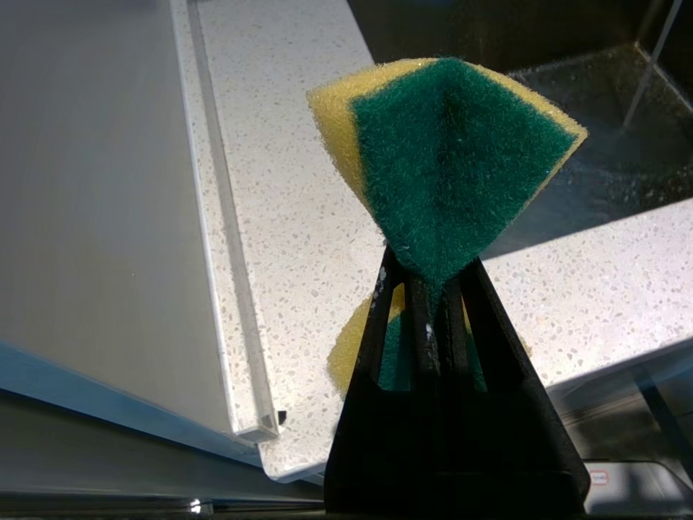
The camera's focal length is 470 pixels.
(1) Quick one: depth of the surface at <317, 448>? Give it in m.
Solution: 0.287 m
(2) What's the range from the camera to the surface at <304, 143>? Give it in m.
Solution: 0.407 m
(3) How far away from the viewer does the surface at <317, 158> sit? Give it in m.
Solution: 0.397 m
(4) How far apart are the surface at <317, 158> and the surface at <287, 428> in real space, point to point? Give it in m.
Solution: 0.216 m
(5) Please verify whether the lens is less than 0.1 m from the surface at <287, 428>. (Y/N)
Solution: N
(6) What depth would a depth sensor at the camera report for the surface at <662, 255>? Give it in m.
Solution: 0.318 m
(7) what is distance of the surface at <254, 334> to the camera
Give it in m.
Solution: 0.313 m
